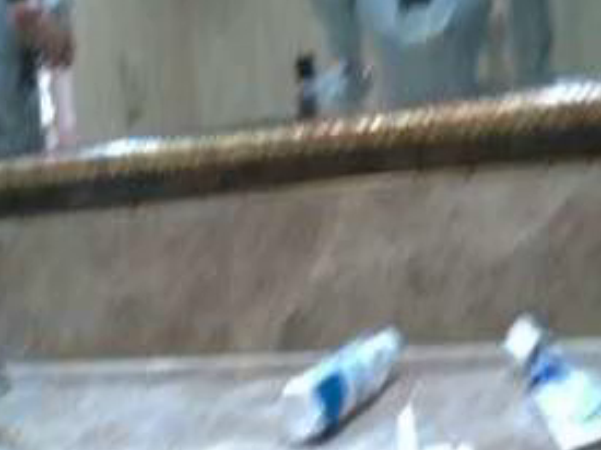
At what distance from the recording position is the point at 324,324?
0.709 metres

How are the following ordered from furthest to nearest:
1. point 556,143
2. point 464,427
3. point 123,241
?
1. point 123,241
2. point 556,143
3. point 464,427

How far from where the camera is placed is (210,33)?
3.205m

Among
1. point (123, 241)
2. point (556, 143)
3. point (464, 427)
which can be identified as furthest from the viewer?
point (123, 241)

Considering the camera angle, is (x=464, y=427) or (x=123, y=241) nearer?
(x=464, y=427)

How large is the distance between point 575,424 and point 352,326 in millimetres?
257

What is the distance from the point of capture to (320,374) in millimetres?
551

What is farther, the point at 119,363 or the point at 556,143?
the point at 119,363

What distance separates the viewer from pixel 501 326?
26.14 inches

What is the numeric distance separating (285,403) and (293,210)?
201 mm

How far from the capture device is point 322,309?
2.325 ft

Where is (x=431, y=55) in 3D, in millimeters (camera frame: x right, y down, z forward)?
(271, -259, 1466)

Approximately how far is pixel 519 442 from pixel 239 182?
343mm

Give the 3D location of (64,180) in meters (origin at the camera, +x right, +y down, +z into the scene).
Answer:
(-0.246, -0.034, 0.768)

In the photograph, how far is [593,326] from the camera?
642 millimetres

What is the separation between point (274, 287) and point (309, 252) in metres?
0.046

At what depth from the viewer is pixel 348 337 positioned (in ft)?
2.310

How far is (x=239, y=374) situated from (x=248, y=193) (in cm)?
13.4

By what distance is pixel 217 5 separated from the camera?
3.191m

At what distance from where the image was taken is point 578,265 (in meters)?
0.640

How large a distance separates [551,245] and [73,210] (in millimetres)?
489

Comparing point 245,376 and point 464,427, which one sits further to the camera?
point 245,376

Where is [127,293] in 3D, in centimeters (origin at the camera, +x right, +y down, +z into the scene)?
(-18.1, 5.6, 76.5)
